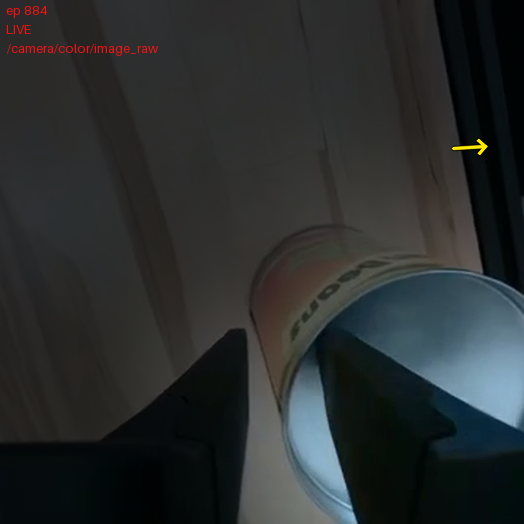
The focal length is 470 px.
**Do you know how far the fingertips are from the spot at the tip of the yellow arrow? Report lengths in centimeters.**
14.8 cm.

